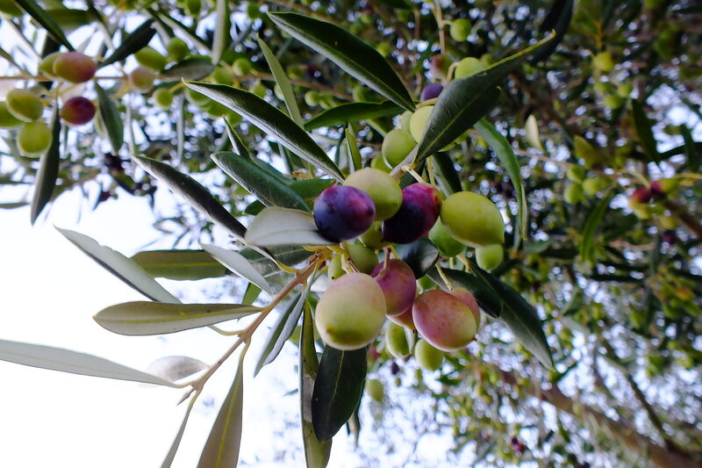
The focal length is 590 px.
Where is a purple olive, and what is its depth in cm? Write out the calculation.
Position in the image: (343, 212)
Endpoints: (314, 216), (375, 208)
Span in the image = sqrt((375 - 314)^2 + (216 - 208)^2) = 62 px
Physical span ≈ 1.6 cm
Depth = focal length * physical span / span in the image = 590 * 1.6 / 62 = 15.2 cm
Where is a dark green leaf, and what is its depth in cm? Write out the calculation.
Position in the image: (270, 123)
Endpoints: (188, 82), (342, 176)
Span in the image = sqrt((342 - 188)^2 + (176 - 82)^2) = 180 px
Physical span ≈ 6.0 cm
Depth = focal length * physical span / span in the image = 590 * 6.0 / 180 = 19.7 cm
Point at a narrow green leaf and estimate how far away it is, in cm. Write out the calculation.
Position in the image: (166, 317)
Endpoints: (96, 320), (259, 310)
Span in the image = sqrt((259 - 96)^2 + (320 - 310)^2) = 163 px
Physical span ≈ 5.2 cm
Depth = focal length * physical span / span in the image = 590 * 5.2 / 163 = 18.8 cm
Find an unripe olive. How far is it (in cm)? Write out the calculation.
Position in the image: (351, 312)
Endpoints: (333, 347), (368, 275)
Span in the image = sqrt((368 - 333)^2 + (347 - 275)^2) = 80 px
Physical span ≈ 2.1 cm
Depth = focal length * physical span / span in the image = 590 * 2.1 / 80 = 15.5 cm
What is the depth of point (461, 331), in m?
0.181
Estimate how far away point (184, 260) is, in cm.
23.0
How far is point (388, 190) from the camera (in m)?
0.167
